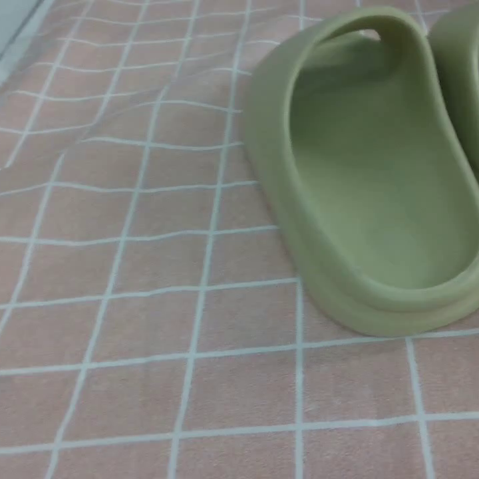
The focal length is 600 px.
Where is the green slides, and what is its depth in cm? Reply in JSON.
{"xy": [386, 179], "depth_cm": 31.9}
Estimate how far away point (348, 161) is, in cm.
33.6
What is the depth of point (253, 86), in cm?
36.2
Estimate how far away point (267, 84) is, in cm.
33.5
